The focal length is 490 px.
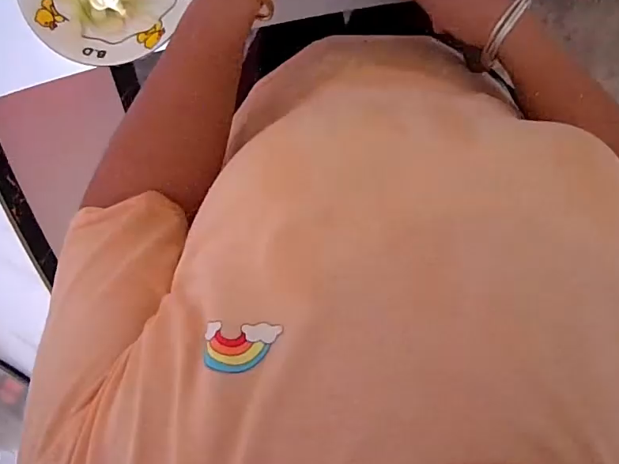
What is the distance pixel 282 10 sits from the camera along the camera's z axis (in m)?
0.423

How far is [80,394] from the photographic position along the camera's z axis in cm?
19.9

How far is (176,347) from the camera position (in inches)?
7.99

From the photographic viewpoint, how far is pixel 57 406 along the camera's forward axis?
198 mm

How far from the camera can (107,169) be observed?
34.1 cm

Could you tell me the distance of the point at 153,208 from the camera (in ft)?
1.034

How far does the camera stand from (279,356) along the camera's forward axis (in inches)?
7.55

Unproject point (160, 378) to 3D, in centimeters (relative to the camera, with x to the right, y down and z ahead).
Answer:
(-6.2, 6.4, 19.3)

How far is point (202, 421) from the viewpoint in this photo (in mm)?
180

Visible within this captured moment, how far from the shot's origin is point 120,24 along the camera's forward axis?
437 millimetres
